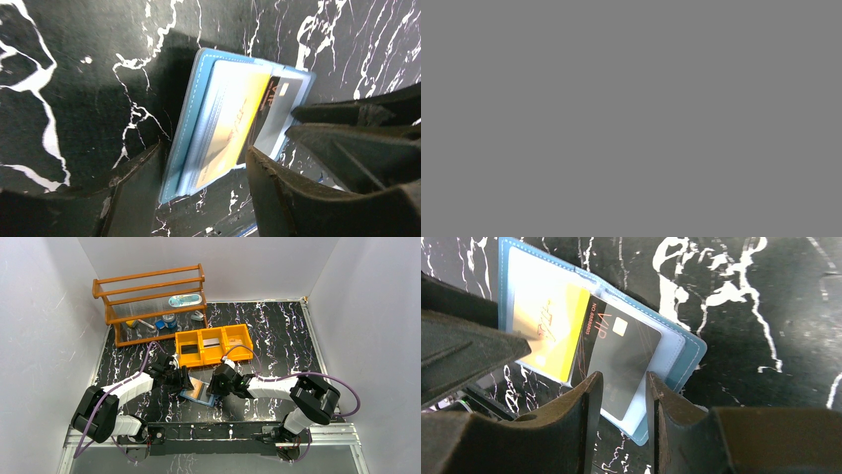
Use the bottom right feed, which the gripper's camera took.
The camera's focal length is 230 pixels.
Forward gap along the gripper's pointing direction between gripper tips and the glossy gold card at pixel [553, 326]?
Approx. 1.6 inches.

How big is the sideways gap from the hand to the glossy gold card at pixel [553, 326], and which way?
2.0 inches to the left to line up with the glossy gold card at pixel [553, 326].

